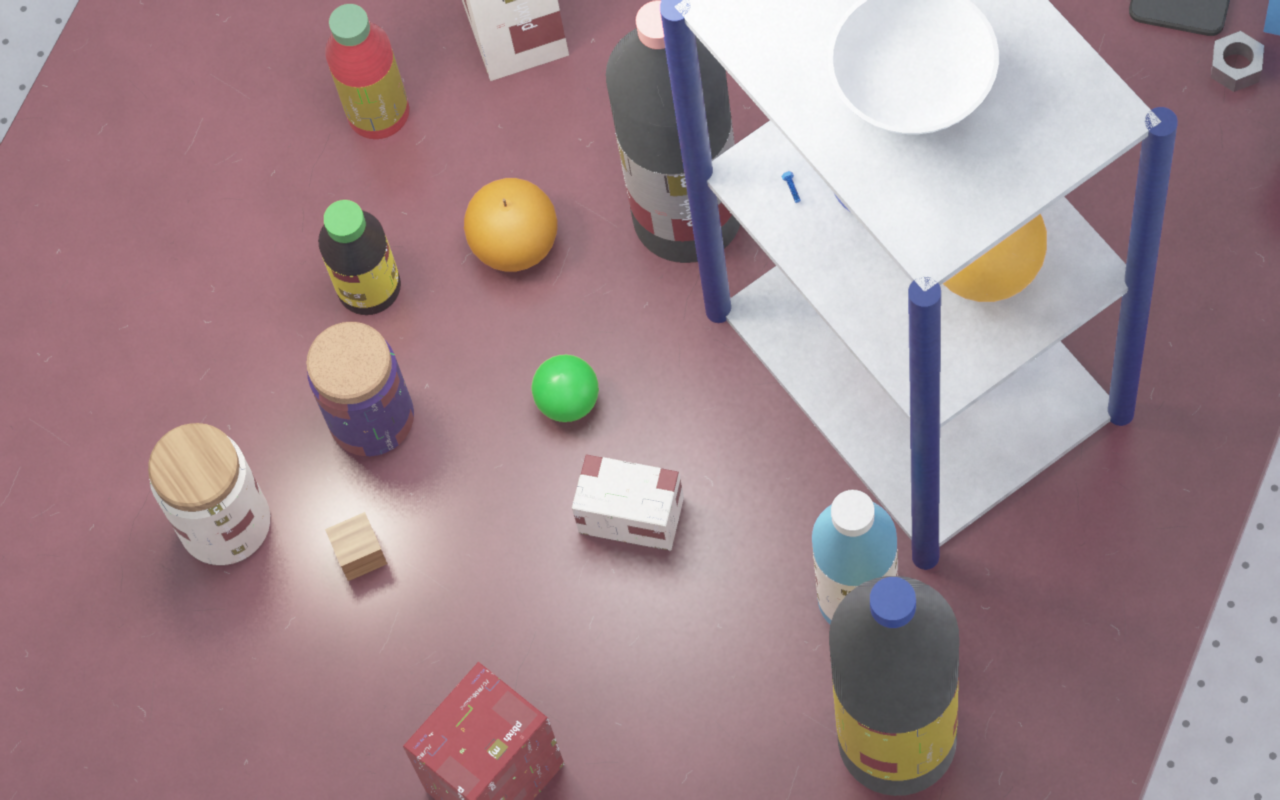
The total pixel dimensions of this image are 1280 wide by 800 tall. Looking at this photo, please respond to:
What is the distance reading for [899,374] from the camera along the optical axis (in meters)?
2.266

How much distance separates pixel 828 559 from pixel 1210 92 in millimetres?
552

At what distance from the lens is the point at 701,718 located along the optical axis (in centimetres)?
243.5

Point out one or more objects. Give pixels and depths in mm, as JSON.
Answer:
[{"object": "nut", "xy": [1244, 49], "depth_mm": 2603}, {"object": "jar", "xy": [359, 389], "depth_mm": 2434}]

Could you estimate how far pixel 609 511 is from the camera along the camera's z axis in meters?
2.447

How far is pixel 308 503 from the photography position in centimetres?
252.8

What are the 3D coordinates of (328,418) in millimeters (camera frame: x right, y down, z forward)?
(-237, 14, 2486)

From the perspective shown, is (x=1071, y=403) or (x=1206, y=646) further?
(x=1206, y=646)

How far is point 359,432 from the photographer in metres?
2.489

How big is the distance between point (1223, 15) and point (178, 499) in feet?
3.018

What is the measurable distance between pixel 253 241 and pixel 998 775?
73.6 centimetres

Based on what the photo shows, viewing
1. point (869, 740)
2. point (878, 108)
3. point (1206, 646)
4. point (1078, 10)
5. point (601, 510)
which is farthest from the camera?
point (1206, 646)

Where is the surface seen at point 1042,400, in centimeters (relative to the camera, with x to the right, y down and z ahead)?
(30.9, 0.0, 250.4)

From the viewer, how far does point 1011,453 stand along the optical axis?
2.489 metres

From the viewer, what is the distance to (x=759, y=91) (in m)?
2.094

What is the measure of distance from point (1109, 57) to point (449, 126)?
535 millimetres

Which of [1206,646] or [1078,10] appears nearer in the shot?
[1078,10]

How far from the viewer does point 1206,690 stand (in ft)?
10.686
